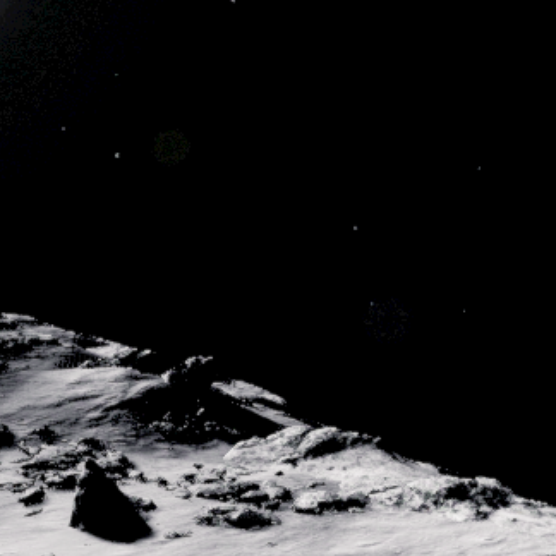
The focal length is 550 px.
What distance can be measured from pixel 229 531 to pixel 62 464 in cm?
1321

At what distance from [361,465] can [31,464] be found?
698 inches

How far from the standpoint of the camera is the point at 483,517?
2260 cm

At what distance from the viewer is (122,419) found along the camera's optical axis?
38.0m

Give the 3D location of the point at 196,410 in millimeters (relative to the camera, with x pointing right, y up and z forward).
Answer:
(-6087, -9810, 41564)

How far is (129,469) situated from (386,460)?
47.3 feet

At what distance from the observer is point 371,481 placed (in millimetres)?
27895

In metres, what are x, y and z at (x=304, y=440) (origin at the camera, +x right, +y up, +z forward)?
(1.61, -10.24, 36.03)

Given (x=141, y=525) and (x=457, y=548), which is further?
(x=141, y=525)

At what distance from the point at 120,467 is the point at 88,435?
6494 mm

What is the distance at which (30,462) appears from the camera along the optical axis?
29.7 meters

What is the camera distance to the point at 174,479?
90.5 ft

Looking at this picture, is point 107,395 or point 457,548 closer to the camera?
point 457,548

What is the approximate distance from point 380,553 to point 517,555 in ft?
13.5

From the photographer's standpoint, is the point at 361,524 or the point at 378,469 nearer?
the point at 361,524

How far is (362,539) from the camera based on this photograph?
20.1m

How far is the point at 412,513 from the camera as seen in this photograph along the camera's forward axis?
2369 centimetres

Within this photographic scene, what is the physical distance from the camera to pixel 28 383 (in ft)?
143

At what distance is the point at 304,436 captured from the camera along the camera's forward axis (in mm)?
36462

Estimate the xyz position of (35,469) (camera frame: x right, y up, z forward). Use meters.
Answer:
(-12.61, -9.89, 29.24)

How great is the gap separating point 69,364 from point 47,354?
115 inches

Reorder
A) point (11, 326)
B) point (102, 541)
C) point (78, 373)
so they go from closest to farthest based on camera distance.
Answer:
point (102, 541) < point (78, 373) < point (11, 326)

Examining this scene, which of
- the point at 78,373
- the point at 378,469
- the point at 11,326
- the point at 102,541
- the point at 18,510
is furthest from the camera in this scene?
the point at 11,326
